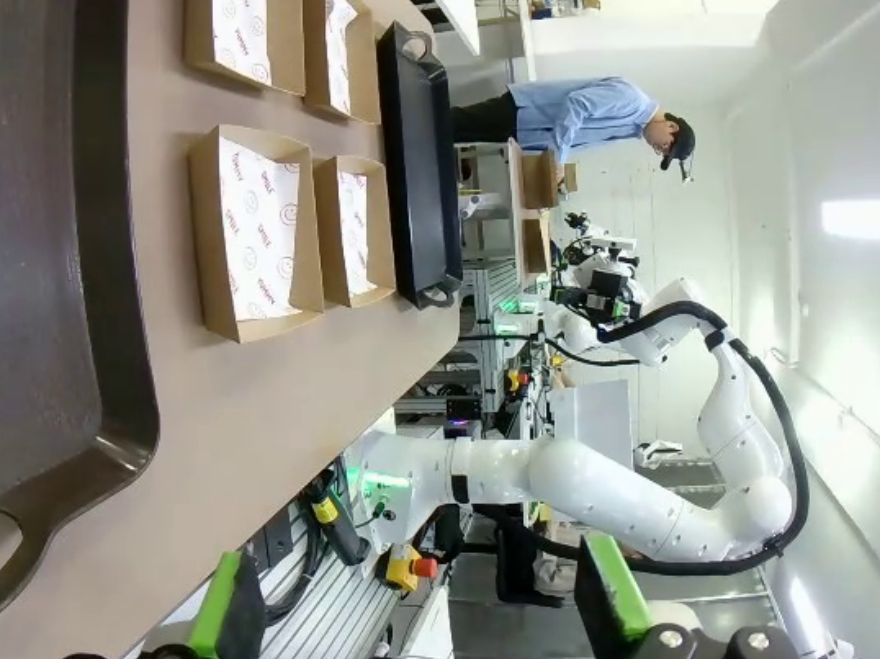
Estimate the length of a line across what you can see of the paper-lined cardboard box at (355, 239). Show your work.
Physical span ~ 15.9 cm
Edges: (348, 155), (361, 305)
Apparent span = sqrt((361 - 348)**2 + (305 - 155)**2) = 151 px
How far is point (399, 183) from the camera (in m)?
0.733
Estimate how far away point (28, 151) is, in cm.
23.0
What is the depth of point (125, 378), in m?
0.288
